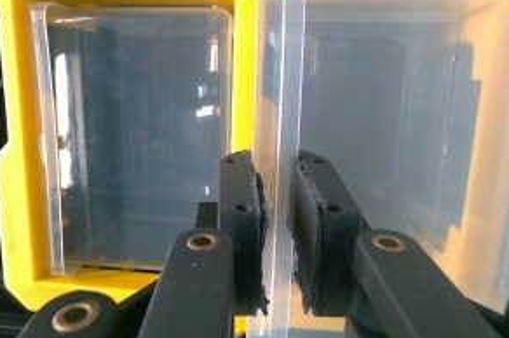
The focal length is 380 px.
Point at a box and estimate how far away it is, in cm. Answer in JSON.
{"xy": [135, 61], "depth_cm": 15.9}
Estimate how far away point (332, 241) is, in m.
0.076
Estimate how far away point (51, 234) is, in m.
0.162
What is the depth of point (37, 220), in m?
0.159
